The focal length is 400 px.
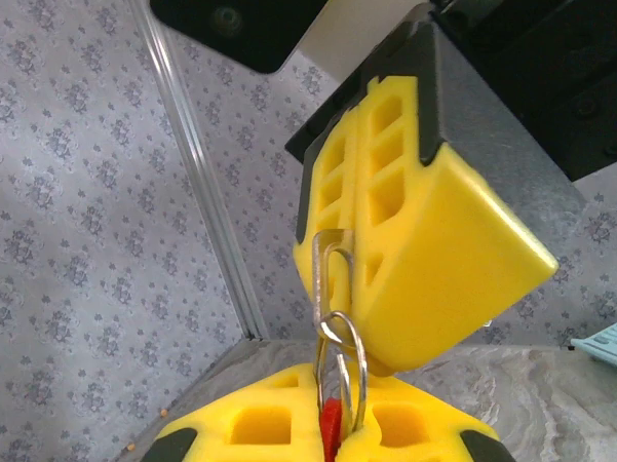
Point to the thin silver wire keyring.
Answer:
(344,344)

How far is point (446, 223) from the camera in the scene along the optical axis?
0.230ft

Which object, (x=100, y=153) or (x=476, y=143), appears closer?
(x=476, y=143)

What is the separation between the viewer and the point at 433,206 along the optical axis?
70 millimetres

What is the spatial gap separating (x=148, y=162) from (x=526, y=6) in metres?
0.780

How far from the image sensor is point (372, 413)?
0.226 feet

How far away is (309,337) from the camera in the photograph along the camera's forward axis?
0.921 metres

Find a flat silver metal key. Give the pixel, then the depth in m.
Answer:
(323, 282), 0.085 m

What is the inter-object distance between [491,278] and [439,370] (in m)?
0.618

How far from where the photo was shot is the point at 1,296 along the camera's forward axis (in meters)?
0.555

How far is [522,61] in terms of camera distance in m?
0.103

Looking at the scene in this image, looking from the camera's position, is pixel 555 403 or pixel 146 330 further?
pixel 146 330

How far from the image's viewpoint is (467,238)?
0.071 meters

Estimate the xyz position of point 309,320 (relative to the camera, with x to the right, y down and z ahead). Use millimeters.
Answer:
(3, 202, 905)

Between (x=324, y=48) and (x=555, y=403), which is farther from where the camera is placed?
(x=555, y=403)

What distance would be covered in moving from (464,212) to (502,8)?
6.5 centimetres

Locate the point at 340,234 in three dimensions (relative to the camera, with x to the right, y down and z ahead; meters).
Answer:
(0.007, 0.001, 0.088)

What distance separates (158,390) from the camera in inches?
29.25

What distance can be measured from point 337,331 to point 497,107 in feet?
0.203
